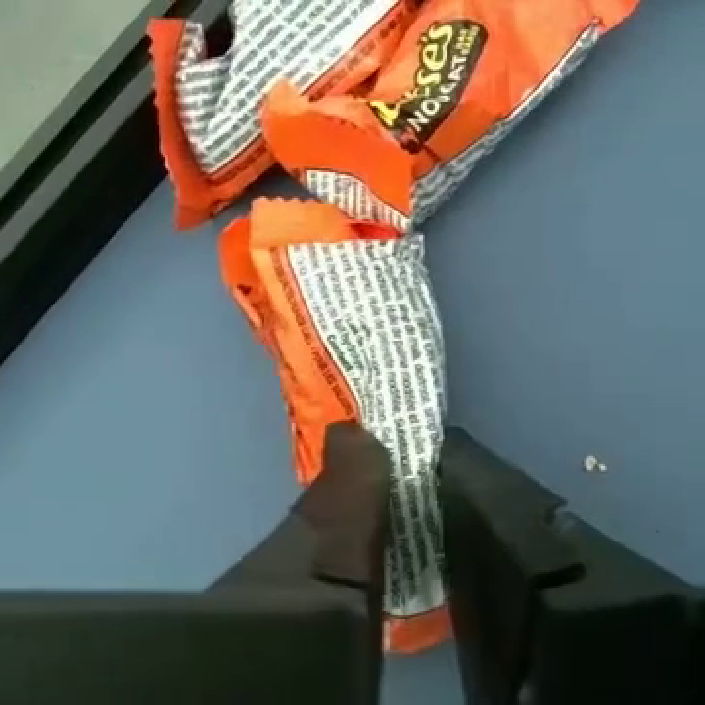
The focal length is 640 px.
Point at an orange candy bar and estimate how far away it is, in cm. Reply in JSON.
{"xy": [324, 271], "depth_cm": 10.5}
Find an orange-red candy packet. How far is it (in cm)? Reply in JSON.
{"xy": [378, 149], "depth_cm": 10.5}
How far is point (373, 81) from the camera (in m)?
0.118
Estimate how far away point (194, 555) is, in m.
0.110
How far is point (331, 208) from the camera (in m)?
0.109
